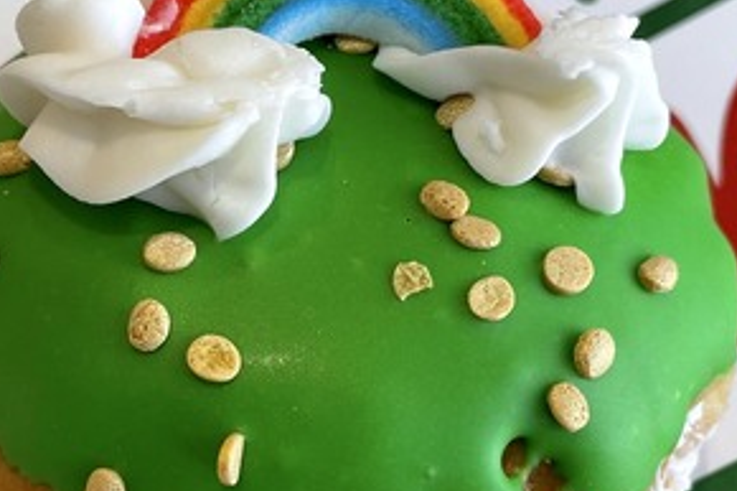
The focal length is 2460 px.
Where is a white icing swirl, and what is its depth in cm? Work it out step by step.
Position in the image: (156, 105)
Endpoints: (11, 62), (313, 133)
Apparent size = √((313 - 11)² + (133 - 62)²) = 310 px
Physical size ≈ 3.1 cm
Distance from the camera = focal length · physical size / apparent size = 2460 · 3.1 / 310 = 24.6 cm
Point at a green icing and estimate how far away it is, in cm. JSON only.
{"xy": [326, 334], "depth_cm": 24.1}
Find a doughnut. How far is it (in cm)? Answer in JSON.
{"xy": [296, 319], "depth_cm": 24.1}
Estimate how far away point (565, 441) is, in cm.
24.5
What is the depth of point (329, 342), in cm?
24.1
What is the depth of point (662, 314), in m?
0.253
